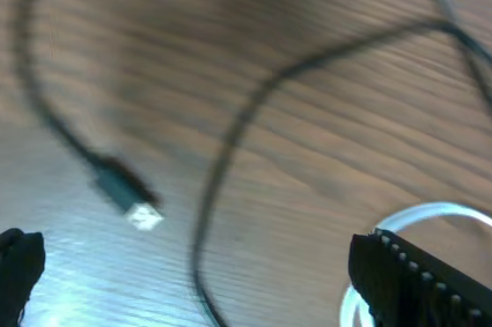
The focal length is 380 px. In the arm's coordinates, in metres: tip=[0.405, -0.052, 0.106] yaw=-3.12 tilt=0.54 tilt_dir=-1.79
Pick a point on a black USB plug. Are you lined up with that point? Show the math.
Black USB plug: pixel (119, 183)
Going straight down, the gripper lands at: (169, 193)
Error right in the image ≈ -0.027 m
Error up in the image ≈ 0.008 m
Image right, in the arm's axes = (cos(yaw), sin(yaw)) = (cos(-3.12), sin(-3.12)) = (-1.000, -0.022)
Image up, in the arm's axes = (-sin(yaw), cos(yaw)) = (0.022, -1.000)
Move = error right × image right + error up × image up = -0.027 × (-1.000, -0.022) + 0.008 × (0.022, -1.000) = (0.027, -0.007) m
New position = tip + move = (0.405, -0.052) + (0.027, -0.007) = (0.432, -0.059) m
Distance to move = √(0.027² + (-0.007)²) = 0.028 m
Lined up (within 0.02 m)? 0.028 ≥ 0.02, so no
